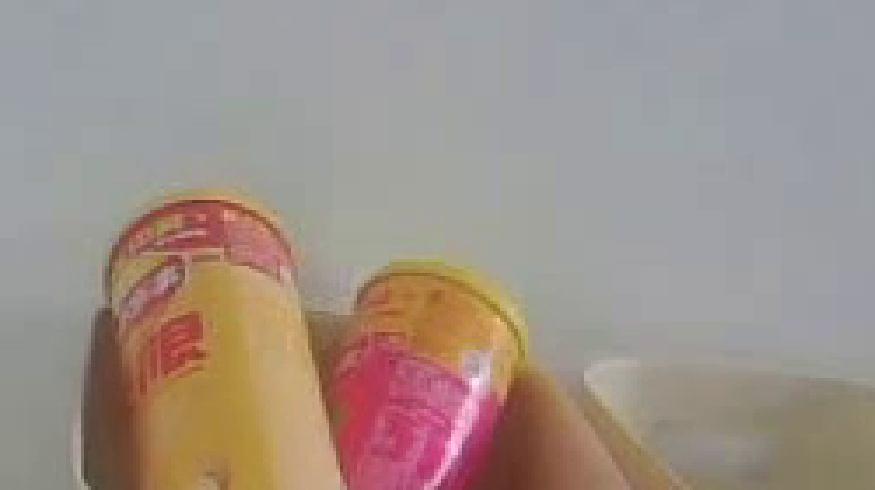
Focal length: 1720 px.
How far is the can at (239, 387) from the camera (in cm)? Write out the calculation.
Physical size ~ 6.2 cm
Edge pixels: (129, 407), (315, 375)
Apparent size = sqrt((315 - 129)**2 + (407 - 375)**2) = 189 px
Depth = focal length * physical size / apparent size = 1720 * 6.2 / 189 = 56.4 cm
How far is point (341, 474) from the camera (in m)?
0.592
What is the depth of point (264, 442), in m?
0.533
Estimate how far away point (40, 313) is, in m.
0.652
